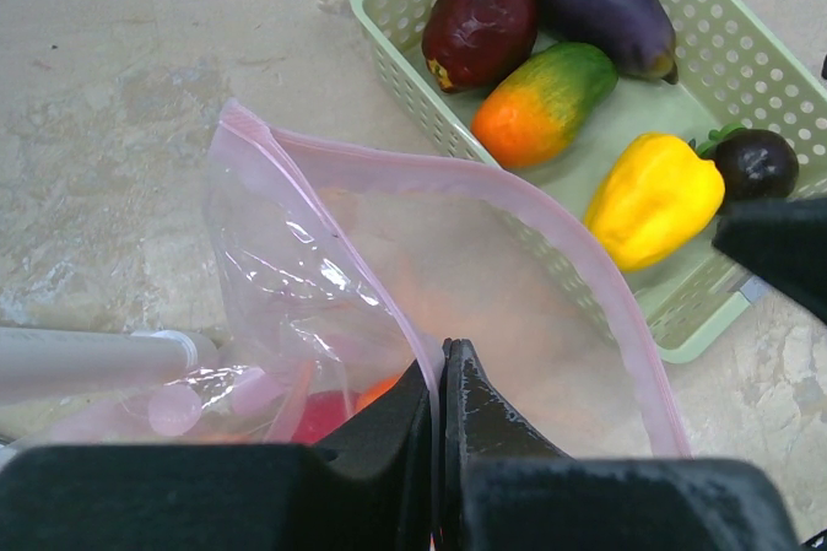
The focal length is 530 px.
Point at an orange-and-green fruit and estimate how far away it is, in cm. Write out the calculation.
Position in the image: (536, 109)
Edge pixels: (514, 71), (577, 134)
Size in the image = √((577 - 514)² + (134 - 71)²) = 89 px
Real size ≈ 5.9 cm
Depth = focal length · real size / size in the image = 530 · 5.9 / 89 = 35.1 cm
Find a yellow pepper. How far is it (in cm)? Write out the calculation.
Position in the image: (655, 201)
Edge pixels: (615, 164), (689, 238)
Size in the image = √((689 - 615)² + (238 - 164)²) = 105 px
Real size ≈ 6.6 cm
Depth = focal length · real size / size in the image = 530 · 6.6 / 105 = 33.3 cm
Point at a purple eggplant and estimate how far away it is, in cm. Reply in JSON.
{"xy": [601, 10], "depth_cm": 35.8}
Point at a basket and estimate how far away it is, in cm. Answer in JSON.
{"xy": [746, 84], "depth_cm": 37.4}
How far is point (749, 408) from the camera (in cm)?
38.0
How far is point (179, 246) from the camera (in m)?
0.35
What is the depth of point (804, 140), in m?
0.37
